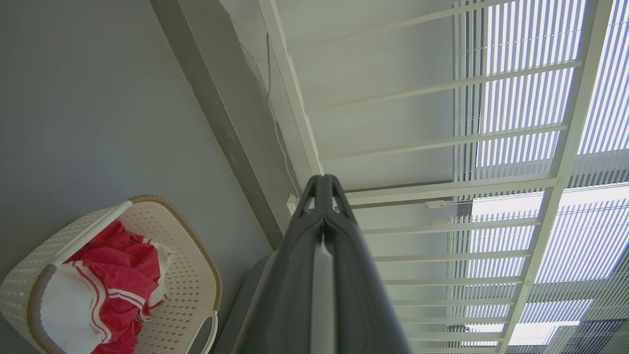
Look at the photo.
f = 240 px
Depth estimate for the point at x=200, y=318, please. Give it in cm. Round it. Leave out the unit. 44
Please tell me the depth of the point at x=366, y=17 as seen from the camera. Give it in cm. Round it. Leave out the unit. 80
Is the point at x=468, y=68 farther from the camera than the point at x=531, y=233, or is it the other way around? point at x=531, y=233
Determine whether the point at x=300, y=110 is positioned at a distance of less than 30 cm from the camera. no
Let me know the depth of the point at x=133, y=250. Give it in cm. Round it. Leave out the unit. 41
